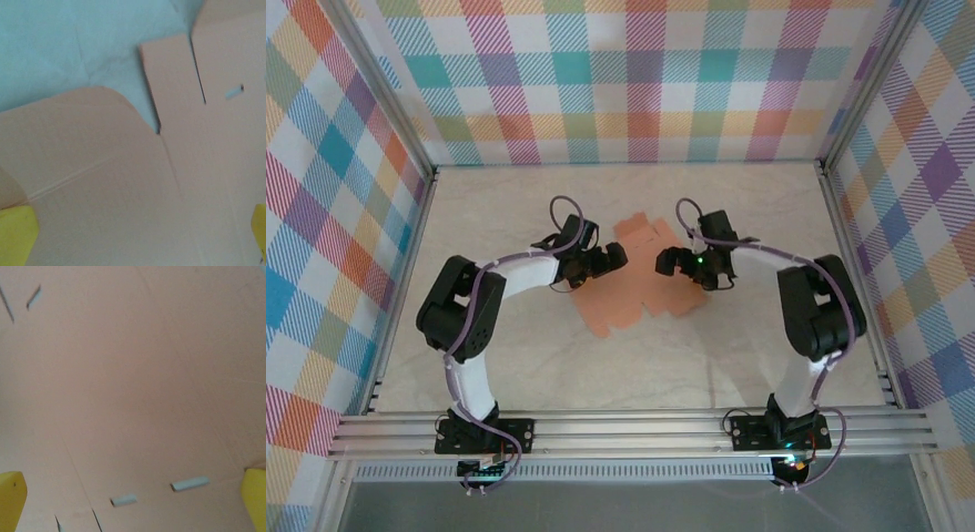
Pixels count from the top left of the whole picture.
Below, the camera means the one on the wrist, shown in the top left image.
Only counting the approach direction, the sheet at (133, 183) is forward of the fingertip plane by 25 millimeters.
